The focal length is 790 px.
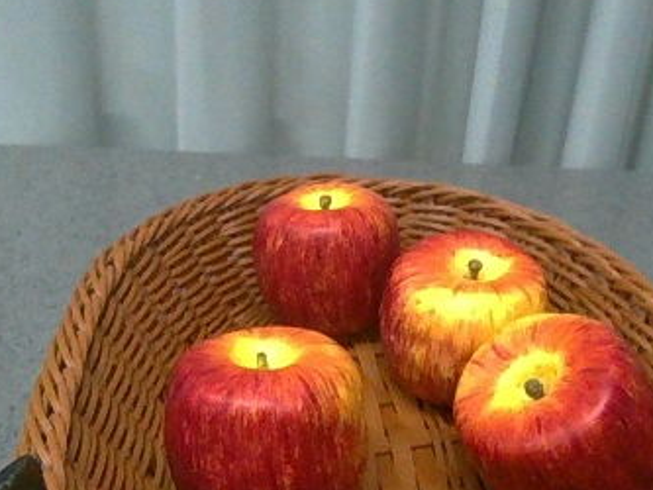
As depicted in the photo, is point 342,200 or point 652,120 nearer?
point 342,200

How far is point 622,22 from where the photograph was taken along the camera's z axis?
2.039ft

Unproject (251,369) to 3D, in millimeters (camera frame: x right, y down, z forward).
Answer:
(-24, 39, 245)

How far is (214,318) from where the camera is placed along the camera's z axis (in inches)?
15.24

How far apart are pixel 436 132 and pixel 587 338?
0.449 m

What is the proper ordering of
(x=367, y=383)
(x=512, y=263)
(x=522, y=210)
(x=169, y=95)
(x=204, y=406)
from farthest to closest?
(x=169, y=95), (x=522, y=210), (x=367, y=383), (x=512, y=263), (x=204, y=406)

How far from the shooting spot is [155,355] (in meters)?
0.335

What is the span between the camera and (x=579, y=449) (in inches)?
9.49

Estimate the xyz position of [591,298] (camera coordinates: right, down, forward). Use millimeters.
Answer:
(117, 24, 351)

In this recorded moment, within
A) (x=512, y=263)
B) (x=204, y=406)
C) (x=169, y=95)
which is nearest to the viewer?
(x=204, y=406)

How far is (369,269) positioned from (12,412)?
0.562 feet

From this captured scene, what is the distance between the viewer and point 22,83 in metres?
0.638

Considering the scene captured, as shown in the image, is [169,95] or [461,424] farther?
[169,95]

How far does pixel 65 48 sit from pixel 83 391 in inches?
17.82

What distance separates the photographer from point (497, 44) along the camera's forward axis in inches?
24.75

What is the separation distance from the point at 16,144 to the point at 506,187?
407 millimetres

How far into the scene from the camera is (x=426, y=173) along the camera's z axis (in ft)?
2.129

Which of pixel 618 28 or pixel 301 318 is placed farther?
pixel 618 28

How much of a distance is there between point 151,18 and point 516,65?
0.301m

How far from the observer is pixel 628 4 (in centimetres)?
61.6

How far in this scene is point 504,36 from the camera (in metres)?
0.625

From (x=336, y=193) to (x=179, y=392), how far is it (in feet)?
0.519

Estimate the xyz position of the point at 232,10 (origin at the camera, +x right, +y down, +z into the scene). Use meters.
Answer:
(-0.074, -0.181, 0.618)
